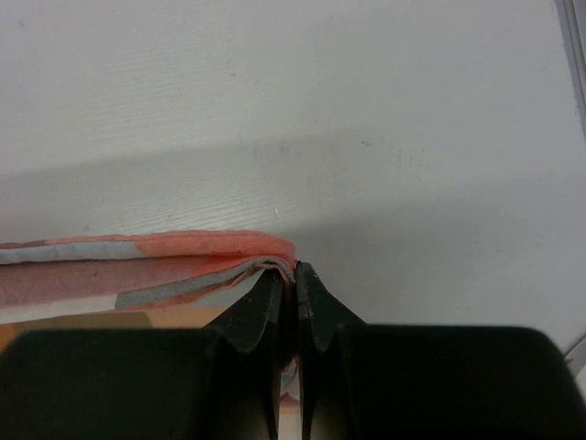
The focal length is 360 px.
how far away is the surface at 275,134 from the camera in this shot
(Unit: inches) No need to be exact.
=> 11
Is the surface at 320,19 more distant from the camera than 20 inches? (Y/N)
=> N.
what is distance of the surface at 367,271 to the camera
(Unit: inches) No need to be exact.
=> 11
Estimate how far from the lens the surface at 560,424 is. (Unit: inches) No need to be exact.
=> 1
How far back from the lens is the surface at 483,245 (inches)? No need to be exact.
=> 11
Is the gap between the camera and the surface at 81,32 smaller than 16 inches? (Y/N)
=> Y.
